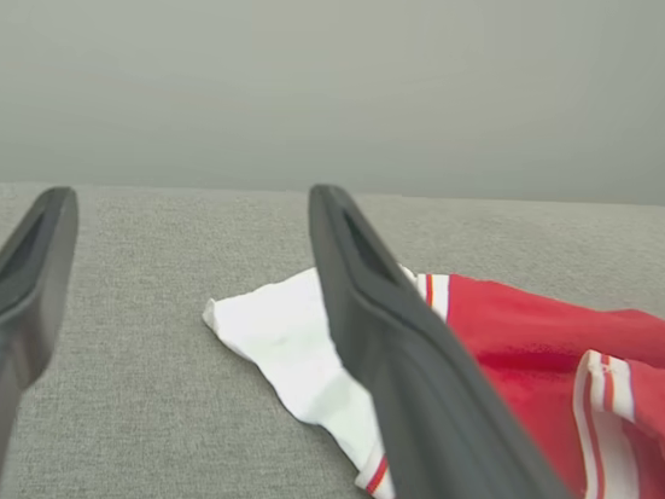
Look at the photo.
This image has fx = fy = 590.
(1) Where along the depth axis is pixel (528, 489), counting from the camera?
A: 0.131 meters
B: 0.068 meters
C: 0.253 meters
D: 0.488 meters
Solution: B
(2) Is it pixel (494, 256) or pixel (430, 470) that's closer to the camera?
A: pixel (430, 470)
B: pixel (494, 256)
Solution: A
(3) From the camera, how far is pixel (600, 302)?
A: 0.466 meters
B: 0.291 meters
Solution: A
(4) distance camera pixel (153, 279)
A: 0.072 meters
B: 0.122 meters
C: 0.357 meters
D: 0.209 meters
Solution: C
(5) is pixel (423, 216) nearer to camera compared to pixel (225, 446)
A: No
B: Yes
Solution: A
(6) So how far is pixel (494, 256) from pixel (153, 279)?
A: 0.458 meters
B: 0.260 meters
Solution: B
